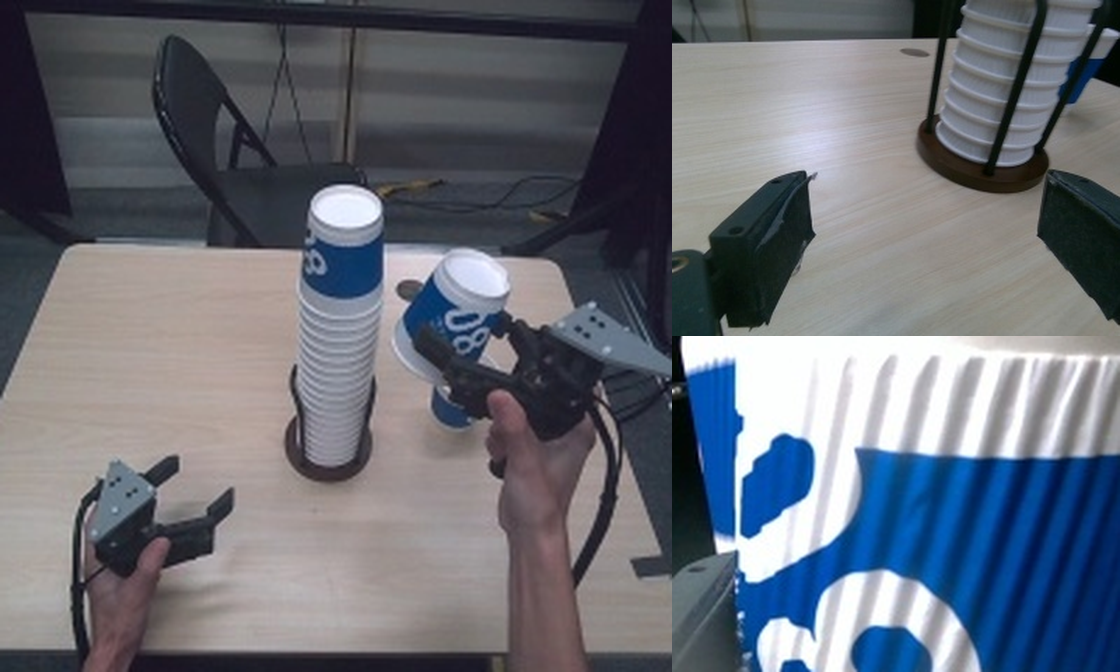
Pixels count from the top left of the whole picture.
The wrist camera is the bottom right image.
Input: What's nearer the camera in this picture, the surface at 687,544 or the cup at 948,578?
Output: the cup at 948,578
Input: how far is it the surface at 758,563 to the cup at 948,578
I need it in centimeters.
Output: about 2.4 cm
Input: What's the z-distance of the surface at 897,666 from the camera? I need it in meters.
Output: about 0.058 m
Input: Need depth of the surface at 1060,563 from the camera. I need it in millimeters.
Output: about 59 mm
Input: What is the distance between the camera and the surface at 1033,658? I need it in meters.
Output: about 0.060 m
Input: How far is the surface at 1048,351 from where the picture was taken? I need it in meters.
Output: about 0.054 m
